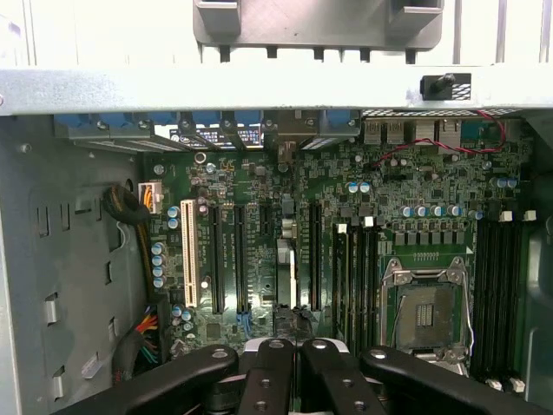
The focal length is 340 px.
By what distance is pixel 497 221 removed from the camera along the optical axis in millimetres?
283

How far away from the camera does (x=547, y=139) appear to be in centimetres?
23.8

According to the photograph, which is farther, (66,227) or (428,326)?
(428,326)

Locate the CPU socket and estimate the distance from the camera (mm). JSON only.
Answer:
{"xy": [430, 306], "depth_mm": 294}

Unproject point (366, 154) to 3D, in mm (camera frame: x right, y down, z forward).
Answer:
(73, -43, 279)

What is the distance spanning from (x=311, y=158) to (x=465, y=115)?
11.6cm

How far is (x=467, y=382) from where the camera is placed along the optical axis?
0.085 metres

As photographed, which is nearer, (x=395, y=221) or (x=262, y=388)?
(x=262, y=388)

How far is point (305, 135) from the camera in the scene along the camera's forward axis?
0.172 meters

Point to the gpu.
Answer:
[293,278]

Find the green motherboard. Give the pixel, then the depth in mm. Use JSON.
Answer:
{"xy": [249, 181], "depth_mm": 279}

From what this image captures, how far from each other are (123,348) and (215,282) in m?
0.084

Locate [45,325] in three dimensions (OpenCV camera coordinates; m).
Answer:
(-0.109, 0.055, 0.158)

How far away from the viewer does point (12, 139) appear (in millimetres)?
140

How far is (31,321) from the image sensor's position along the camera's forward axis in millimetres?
149

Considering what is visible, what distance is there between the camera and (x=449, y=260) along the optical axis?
0.291 m

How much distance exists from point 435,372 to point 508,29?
13.00 inches

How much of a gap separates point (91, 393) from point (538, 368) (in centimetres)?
34.6

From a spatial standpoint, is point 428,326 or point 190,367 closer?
point 190,367

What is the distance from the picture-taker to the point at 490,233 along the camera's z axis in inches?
11.32
